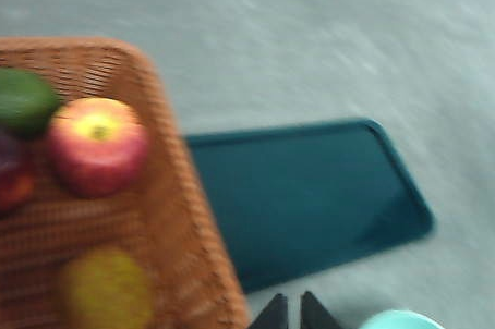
Input: Of the two upright gridlines in a rule-of-thirds overlay, which one, right or left, is closer to the yellow-brown fruit?
Output: Left.
Input: Which side border of the image, right or left, has more space between it and the red apple?
Output: Right.
Input: One statement says the red apple is right of the image centre; another says it is left. Which should be accepted, the first or the second?
Output: The second.
